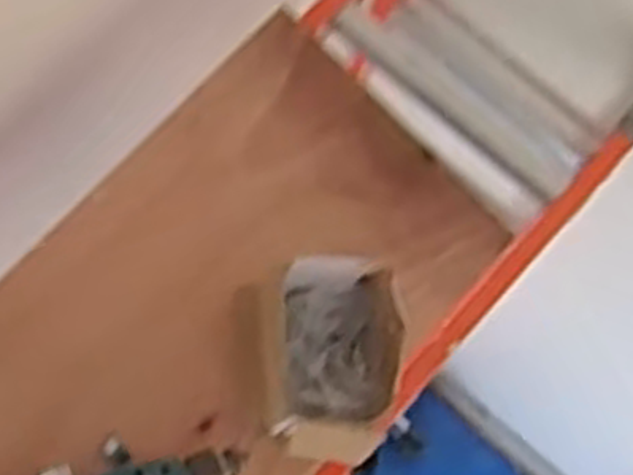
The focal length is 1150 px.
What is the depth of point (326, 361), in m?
0.927
